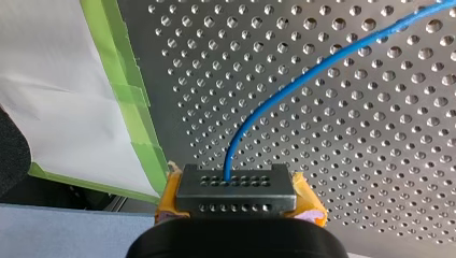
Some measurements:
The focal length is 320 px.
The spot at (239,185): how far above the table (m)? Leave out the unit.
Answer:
0.169
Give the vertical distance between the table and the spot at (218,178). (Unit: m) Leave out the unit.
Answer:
0.167
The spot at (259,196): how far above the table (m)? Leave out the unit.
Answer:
0.172
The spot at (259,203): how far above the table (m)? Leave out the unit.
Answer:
0.173
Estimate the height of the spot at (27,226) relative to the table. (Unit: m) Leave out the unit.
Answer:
0.074
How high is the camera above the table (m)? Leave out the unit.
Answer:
0.233
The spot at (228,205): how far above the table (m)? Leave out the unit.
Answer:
0.177
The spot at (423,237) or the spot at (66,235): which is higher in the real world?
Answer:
spot at (66,235)
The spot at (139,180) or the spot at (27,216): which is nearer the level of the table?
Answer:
spot at (139,180)
